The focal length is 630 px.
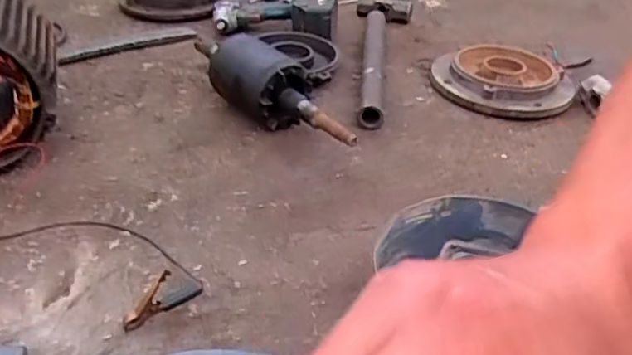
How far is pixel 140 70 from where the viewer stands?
1.12 meters

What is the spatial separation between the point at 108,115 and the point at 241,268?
0.41 m

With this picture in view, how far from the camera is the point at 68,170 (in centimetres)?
84.9

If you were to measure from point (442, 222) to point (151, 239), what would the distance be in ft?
1.10

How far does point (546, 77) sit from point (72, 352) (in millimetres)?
843

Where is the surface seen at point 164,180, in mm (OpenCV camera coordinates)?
(-202, 4, 840)

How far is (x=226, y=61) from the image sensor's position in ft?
3.18

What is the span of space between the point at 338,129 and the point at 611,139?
612 millimetres

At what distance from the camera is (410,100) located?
1.05 meters

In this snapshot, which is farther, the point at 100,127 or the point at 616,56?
the point at 616,56

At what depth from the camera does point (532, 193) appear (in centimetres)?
84.8

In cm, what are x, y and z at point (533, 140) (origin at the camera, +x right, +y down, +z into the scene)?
(33.0, -5.6, 95.6)

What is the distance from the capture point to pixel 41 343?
606 millimetres

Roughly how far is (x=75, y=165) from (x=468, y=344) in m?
0.79

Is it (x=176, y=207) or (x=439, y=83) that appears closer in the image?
(x=176, y=207)

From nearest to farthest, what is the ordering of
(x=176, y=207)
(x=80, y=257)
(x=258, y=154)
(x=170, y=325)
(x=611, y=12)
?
(x=170, y=325) → (x=80, y=257) → (x=176, y=207) → (x=258, y=154) → (x=611, y=12)

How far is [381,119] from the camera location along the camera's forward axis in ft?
3.19

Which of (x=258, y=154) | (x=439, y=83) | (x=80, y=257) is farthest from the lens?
(x=439, y=83)

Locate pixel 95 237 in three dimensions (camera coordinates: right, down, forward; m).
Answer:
(-0.256, 0.070, 0.733)

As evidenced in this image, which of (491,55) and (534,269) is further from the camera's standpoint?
(491,55)

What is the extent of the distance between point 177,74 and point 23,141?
34.7cm

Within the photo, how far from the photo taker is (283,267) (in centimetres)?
70.2

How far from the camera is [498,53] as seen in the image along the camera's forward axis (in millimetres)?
1147
